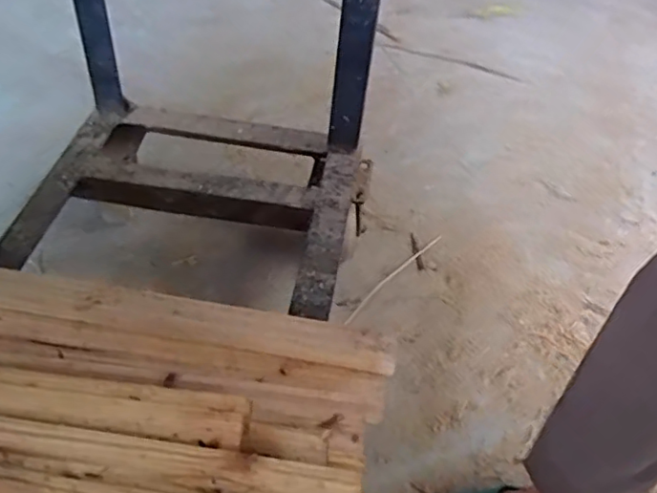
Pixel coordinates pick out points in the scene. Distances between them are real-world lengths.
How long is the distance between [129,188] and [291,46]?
2.967 ft

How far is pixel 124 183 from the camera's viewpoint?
87.9 cm

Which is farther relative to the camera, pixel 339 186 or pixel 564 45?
pixel 564 45

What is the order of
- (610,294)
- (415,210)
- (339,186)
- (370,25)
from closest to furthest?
(370,25)
(339,186)
(610,294)
(415,210)

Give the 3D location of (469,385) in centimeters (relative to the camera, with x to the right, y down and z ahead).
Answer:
(20.6, 20.3, 87.8)

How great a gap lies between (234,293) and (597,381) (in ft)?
1.911

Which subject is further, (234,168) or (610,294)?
(234,168)

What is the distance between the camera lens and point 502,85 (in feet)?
5.021

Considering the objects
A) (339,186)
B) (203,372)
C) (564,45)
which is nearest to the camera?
(203,372)

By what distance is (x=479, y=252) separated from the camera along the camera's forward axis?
1083mm

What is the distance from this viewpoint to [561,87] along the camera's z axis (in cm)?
151.9

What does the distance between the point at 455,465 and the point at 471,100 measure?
0.920 meters

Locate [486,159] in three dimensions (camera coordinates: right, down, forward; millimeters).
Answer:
(335, -186, 1277)

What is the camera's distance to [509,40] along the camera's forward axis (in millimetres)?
1677

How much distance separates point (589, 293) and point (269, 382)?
64.2cm

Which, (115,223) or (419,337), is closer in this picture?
(419,337)

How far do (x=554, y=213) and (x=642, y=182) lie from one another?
19.7cm

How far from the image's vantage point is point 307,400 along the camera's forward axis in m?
0.594

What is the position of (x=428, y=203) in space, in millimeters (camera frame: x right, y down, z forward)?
(194, -84, 1165)

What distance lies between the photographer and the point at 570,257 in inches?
42.30

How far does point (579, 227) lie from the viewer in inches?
44.19

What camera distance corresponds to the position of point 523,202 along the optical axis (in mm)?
1187

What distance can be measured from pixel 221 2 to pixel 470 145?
0.922 meters
